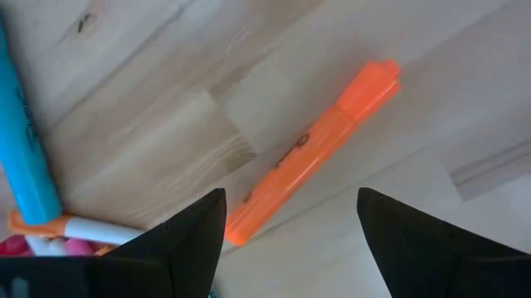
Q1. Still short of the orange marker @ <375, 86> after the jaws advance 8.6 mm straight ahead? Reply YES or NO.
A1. YES.

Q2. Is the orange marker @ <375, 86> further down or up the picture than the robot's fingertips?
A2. Up.

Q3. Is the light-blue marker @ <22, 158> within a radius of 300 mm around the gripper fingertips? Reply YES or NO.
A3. YES.

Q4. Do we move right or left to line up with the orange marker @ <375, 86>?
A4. right

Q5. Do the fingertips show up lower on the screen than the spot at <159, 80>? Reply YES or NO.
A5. YES.

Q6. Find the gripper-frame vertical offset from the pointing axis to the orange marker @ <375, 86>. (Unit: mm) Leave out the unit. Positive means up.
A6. 41

